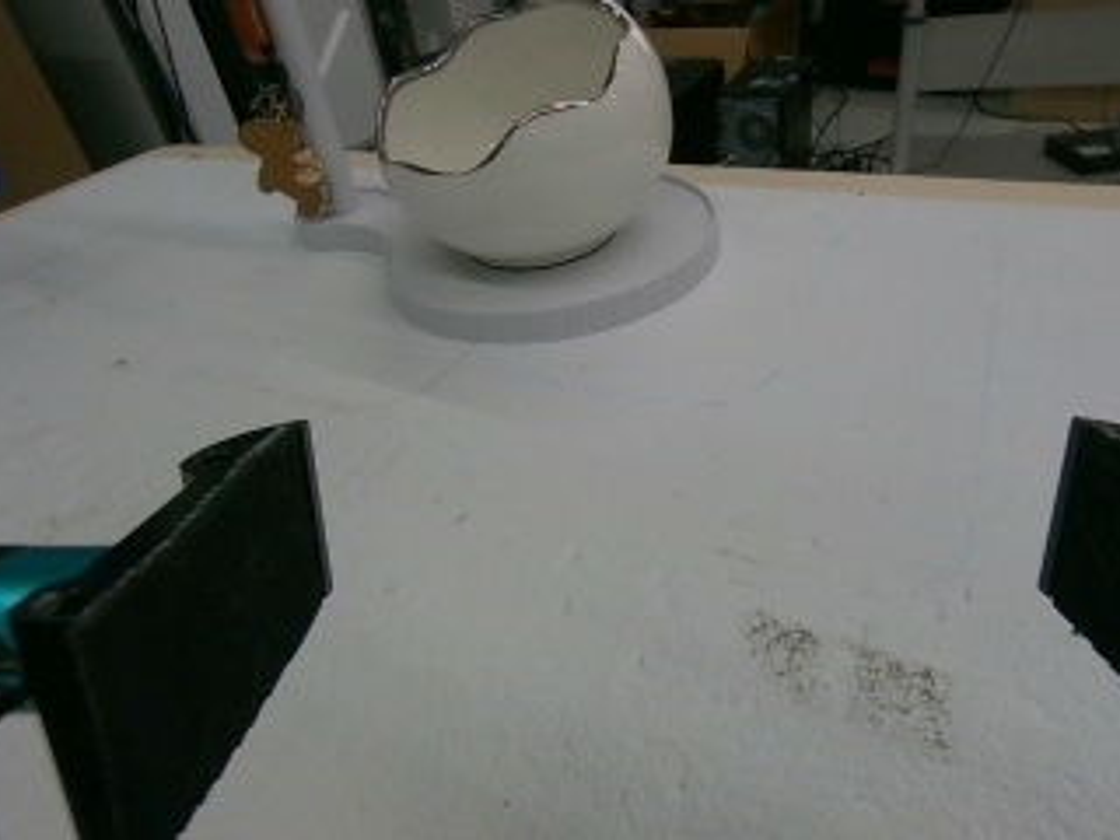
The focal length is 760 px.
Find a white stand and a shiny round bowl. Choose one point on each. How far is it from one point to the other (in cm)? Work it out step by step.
White stand: pixel (470, 302), depth: about 33.4 cm
Shiny round bowl: pixel (526, 127), depth: about 28.7 cm
Offset in the image plane: about 6.6 cm
Depth offset = 33.4 - 28.7 = 4.7 cm
Straight-line distance = sqrt(offset in the image plane^2 + depth offset^2) = sqrt(6.6^2 + 4.7^2) = 8.1 cm
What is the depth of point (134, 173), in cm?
60.1
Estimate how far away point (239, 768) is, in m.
0.18
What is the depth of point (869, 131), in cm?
209.9
